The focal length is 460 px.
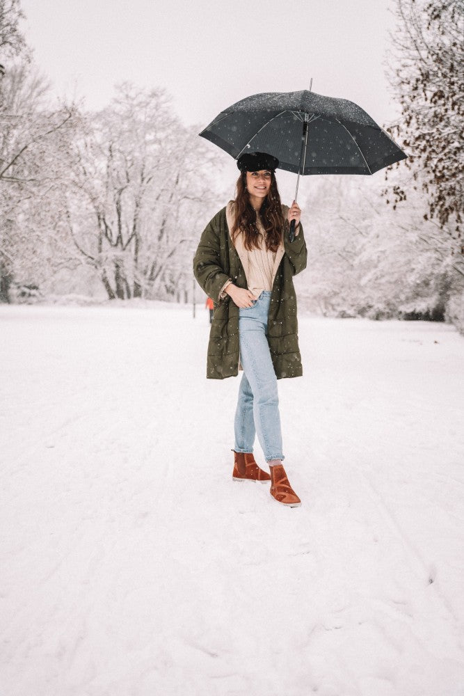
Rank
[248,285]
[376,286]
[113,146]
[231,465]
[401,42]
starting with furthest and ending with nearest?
[113,146] > [376,286] > [401,42] > [231,465] > [248,285]

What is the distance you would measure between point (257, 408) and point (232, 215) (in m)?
1.27

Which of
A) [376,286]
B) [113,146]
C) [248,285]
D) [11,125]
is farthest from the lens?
[113,146]

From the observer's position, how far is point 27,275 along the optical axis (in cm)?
2500

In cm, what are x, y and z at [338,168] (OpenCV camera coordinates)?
(83, -140, 362)

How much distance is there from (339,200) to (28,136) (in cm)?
2234

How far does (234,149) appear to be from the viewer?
3469 millimetres

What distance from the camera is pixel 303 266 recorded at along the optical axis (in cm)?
307

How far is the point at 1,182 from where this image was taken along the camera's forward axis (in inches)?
657

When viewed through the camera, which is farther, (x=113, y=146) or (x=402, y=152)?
(x=113, y=146)

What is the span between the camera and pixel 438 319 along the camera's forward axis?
23969 mm

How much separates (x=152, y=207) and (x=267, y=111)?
3003 centimetres

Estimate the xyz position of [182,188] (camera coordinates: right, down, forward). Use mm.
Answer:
(-3450, -11151, 32219)

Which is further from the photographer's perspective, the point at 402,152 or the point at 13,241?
the point at 13,241

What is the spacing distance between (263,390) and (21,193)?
16.7 metres

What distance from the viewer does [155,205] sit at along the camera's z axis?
31.2 meters

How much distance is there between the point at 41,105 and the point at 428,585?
78.1 feet

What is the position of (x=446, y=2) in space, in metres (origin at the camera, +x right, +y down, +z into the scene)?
(3.36, -5.41, 7.23)

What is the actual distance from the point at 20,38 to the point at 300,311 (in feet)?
91.4

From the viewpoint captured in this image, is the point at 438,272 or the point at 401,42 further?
the point at 438,272

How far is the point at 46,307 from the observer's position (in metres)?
29.7

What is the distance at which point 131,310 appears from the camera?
28.3m

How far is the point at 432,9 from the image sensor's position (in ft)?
24.6
